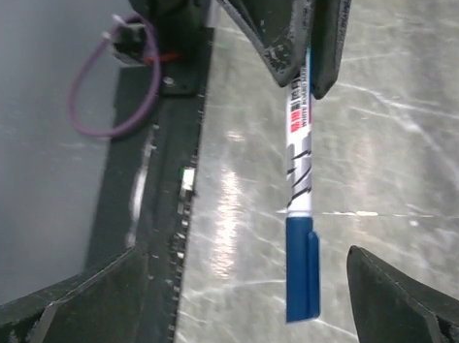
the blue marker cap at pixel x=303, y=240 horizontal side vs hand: right
